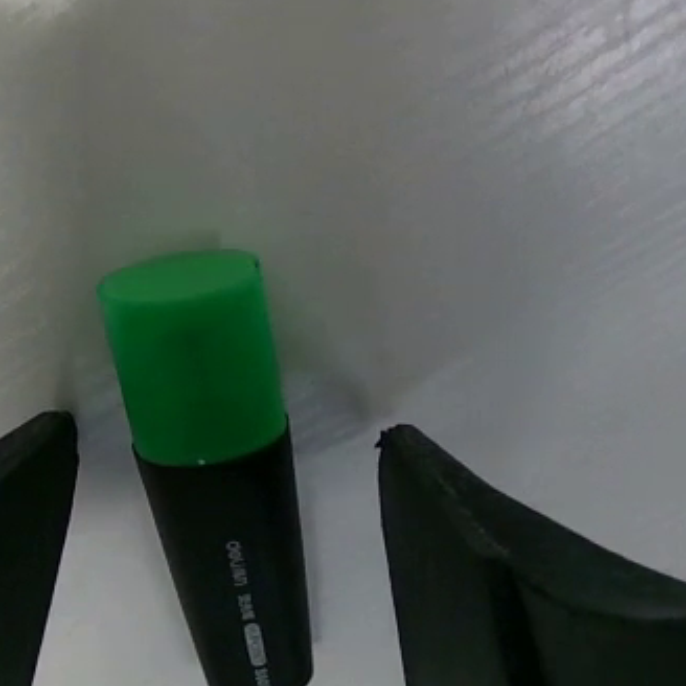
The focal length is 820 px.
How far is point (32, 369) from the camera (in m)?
0.143
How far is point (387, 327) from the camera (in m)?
0.146
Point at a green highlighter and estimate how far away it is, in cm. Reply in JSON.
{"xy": [187, 314], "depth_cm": 12.5}
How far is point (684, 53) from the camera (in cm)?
12.7
